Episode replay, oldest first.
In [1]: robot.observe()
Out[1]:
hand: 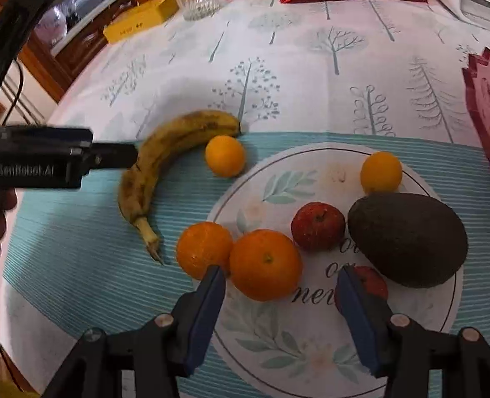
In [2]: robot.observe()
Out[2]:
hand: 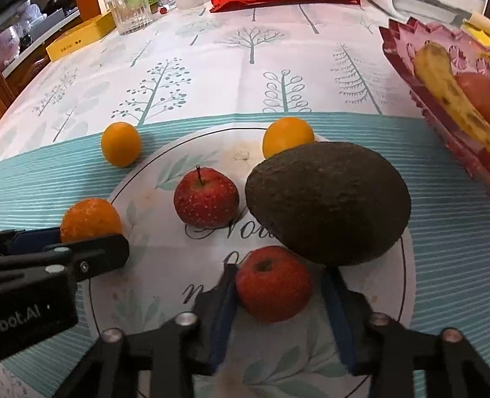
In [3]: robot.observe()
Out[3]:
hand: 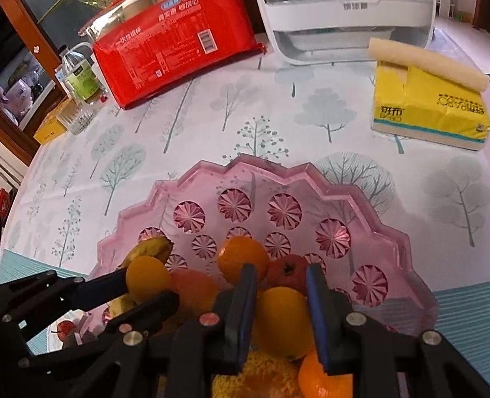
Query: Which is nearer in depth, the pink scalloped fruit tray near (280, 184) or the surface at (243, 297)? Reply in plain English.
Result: Between the pink scalloped fruit tray near (280, 184) and the surface at (243, 297), the one that comes first in depth is the surface at (243, 297).
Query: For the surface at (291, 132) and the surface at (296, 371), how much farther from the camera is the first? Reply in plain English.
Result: The depth of the surface at (291, 132) minus the depth of the surface at (296, 371) comes out to 6.1 inches.
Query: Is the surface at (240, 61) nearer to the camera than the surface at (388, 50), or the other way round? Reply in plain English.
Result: The surface at (388, 50) and the surface at (240, 61) differ in depth, and the closer of them is the surface at (388, 50).
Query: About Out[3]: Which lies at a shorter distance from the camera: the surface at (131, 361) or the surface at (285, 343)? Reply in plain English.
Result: Checking the surface at (131, 361) against the surface at (285, 343), the one with less depth is the surface at (131, 361).
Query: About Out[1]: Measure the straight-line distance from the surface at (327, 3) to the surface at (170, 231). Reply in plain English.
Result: Between the surface at (327, 3) and the surface at (170, 231), the distance is 17.4 inches.
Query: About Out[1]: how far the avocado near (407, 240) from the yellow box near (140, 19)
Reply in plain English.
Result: The estimated distance from the yellow box near (140, 19) to the avocado near (407, 240) is 25.3 inches.
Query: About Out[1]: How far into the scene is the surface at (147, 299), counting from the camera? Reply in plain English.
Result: The estimated depth of the surface at (147, 299) from the camera is 7.4 inches.
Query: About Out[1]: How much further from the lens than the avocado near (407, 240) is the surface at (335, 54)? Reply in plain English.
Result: The surface at (335, 54) sits deeper in the scene than the avocado near (407, 240), by 5.7 inches.
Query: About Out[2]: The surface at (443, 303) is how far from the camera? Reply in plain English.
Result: Along the camera's viewing axis, the surface at (443, 303) is 4.0 inches out.
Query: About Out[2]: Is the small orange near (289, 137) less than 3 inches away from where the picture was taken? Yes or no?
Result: No.
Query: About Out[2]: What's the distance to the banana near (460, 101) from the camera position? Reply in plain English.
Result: The distance between the lens and the banana near (460, 101) is 4.0 inches.
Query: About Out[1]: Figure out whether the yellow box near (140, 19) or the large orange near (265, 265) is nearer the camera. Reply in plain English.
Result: Between the yellow box near (140, 19) and the large orange near (265, 265), the nearer to the camera turns out to be the large orange.
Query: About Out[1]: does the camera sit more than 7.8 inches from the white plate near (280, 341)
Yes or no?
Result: No.
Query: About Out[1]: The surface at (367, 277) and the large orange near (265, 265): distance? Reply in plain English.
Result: The vector from the surface at (367, 277) to the large orange near (265, 265) has a length of 2.4 inches.
